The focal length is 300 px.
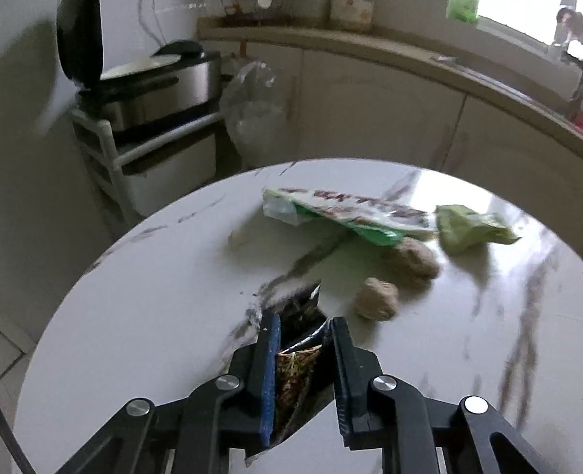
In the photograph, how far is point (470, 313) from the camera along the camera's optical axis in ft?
0.677

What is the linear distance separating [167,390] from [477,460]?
165mm

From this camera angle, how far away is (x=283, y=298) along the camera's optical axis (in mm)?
212

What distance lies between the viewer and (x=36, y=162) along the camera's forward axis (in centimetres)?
62.9

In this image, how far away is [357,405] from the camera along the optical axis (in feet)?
0.230

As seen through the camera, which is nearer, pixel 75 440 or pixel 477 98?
pixel 75 440

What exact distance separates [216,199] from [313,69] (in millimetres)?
606

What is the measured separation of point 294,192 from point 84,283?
193mm

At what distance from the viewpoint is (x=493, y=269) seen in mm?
240

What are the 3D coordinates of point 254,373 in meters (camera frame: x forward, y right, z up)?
(0.083, -0.011, -0.039)

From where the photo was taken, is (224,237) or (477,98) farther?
(477,98)

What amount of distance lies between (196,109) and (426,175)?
1.972 feet

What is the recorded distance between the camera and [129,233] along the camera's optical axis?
25.3cm

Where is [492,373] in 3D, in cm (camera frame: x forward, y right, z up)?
(16.8, 13.7, -9.3)

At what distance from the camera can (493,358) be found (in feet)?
0.580

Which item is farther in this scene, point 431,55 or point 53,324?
point 431,55

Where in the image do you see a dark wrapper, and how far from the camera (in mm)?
[297, 361], 103 mm

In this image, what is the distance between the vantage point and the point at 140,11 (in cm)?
66.1
